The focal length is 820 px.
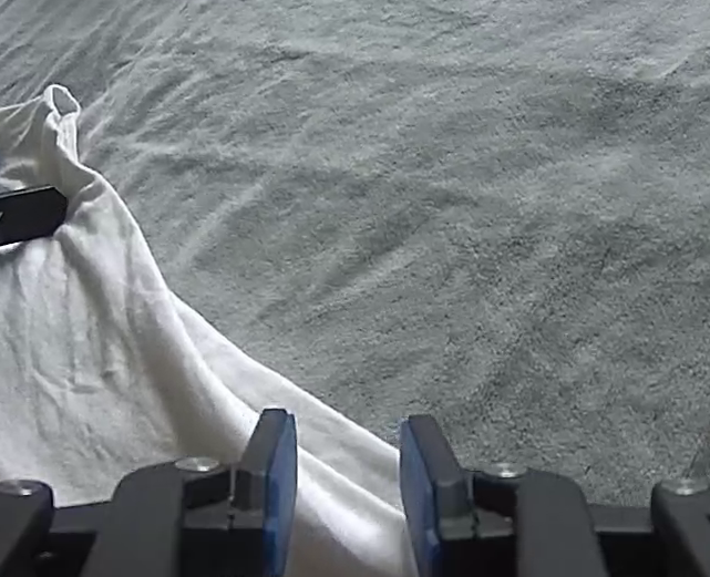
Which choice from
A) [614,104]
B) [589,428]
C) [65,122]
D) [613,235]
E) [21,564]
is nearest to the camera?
[21,564]

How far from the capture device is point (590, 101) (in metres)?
0.230

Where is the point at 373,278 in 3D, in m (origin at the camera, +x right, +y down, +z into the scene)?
(0.005, -0.003, 0.220)

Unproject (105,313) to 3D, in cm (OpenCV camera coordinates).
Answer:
(-7.6, 0.8, 24.4)

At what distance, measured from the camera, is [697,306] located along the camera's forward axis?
178mm

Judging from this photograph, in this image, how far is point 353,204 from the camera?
0.240m

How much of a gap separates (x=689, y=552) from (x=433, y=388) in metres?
0.119

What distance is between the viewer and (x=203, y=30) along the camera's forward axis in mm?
334

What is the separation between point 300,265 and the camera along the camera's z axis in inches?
9.23

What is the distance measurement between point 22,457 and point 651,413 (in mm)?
168

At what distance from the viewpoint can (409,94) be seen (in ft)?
0.860

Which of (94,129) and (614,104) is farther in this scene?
(94,129)

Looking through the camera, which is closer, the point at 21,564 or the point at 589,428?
the point at 21,564

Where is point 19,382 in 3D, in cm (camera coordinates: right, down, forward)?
(-10.3, 3.0, 23.9)

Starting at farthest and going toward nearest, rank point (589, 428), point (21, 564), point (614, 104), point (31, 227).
point (31, 227), point (614, 104), point (589, 428), point (21, 564)

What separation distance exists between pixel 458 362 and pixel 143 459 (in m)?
0.085

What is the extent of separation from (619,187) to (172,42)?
0.211 meters

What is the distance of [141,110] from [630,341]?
8.49 inches

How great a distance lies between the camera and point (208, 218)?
0.262m

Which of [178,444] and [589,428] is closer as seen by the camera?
[589,428]

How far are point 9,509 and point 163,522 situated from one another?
1.7 cm

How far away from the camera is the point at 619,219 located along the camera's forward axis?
201 millimetres

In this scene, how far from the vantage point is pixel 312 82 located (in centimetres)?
28.5
